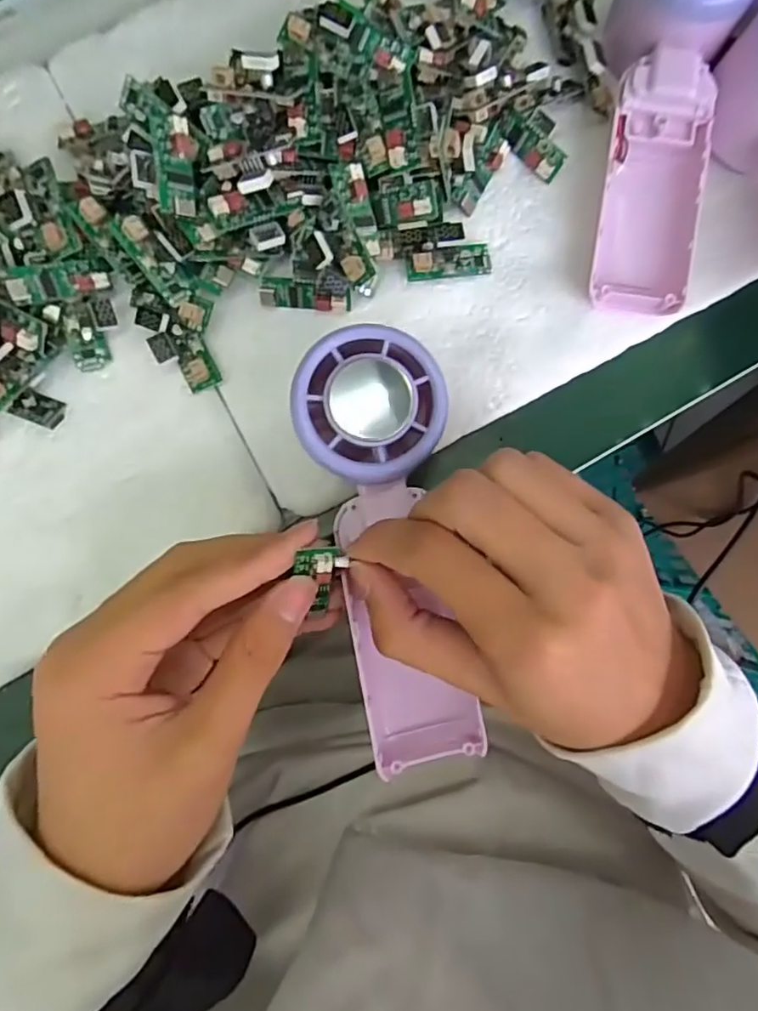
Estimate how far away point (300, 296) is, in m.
0.260
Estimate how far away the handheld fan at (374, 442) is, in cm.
22.7
